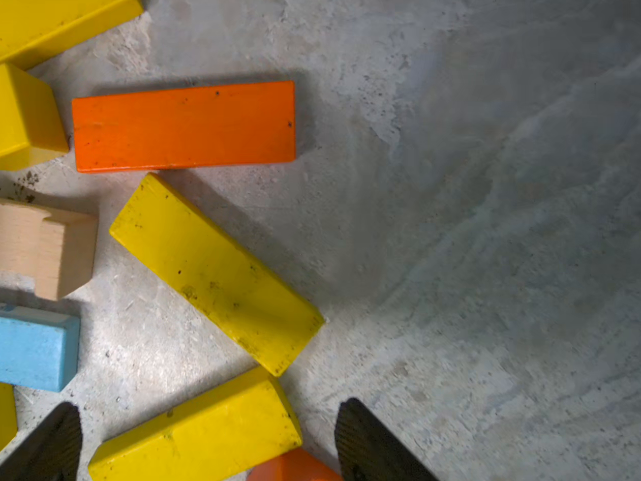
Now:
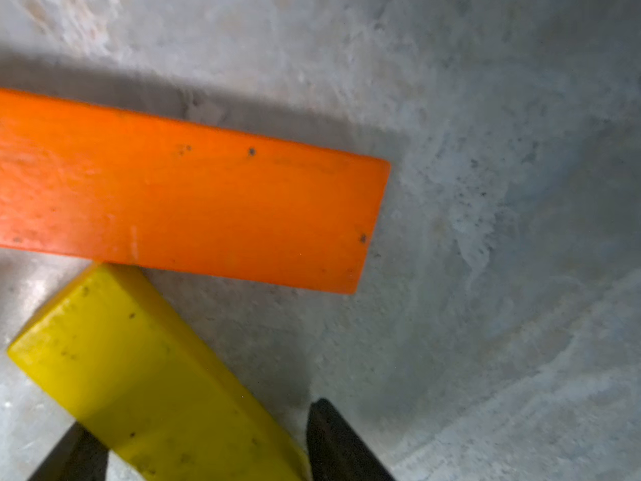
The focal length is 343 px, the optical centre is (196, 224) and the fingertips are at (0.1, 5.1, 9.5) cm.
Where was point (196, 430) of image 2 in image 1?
[215, 264]
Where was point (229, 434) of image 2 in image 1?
[235, 264]
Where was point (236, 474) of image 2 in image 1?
[247, 293]
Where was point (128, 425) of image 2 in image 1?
[175, 266]
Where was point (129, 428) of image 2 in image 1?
[176, 268]
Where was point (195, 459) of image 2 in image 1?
[219, 285]
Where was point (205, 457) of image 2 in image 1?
[224, 282]
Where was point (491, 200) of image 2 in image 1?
[387, 97]
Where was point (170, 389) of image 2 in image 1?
[198, 234]
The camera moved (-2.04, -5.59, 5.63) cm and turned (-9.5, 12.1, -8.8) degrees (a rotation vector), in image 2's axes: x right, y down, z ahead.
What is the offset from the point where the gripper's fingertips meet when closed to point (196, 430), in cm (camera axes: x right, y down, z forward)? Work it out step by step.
Same point in image 1: (215, 264)
Lens distortion: small
Corrected for the turn = (215, 264) rotated by (9.5, -12.1, 8.8) degrees = (140, 204)
Disparity in y = 204 - 430 = -226 px
Pixels from centre = 204 - 224 = -20 px
Depth = (focal length · move down - pixels from centre · move ahead) / disparity = (343 · (-5.59) - (-20) · 5.63) / (-226) = (-1917.37 - (-112.6)) / (-226) = -1804.77 / (-226) = 8.0 cm
Right of the camera ≈ 0.0 cm
Down from the camera ≈ 4.5 cm
From the fingertips = (right, down, depth) - fingertips = (0.0, 4.5, 8.0) - (0.1, 5.1, 9.5) = (-0.1, -0.6, -1.5) cm
If I closed now, would that point be between the fingertips? maybe
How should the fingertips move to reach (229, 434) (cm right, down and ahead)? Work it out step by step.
Same point in image 1: (235, 264)
Lens distortion: small
Corrected for the turn = (235, 264) rotated by (9.5, -12.1, 8.8) degrees = (160, 207)
Disparity in y = 207 - 434 = -227 px
Pixels from centre = 207 - 224 = -17 px
Depth = (focal length · move down - pixels from centre · move ahead) / disparity = (343 · (-5.59) - (-17) · 5.63) / (-227) = (-1917.37 - (-95.71)) / (-227) = -1821.66 / (-227) = 8.0 cm
Right of the camera ≈ 0.8 cm
Down from the camera ≈ 4.6 cm
From the fingertips = (right, down, depth) - fingertips = (0.8, 4.6, 8.0) - (0.1, 5.1, 9.5) = (0.7, -0.5, -1.5) cm
If I closed now, would that point be between the fingertips? maybe
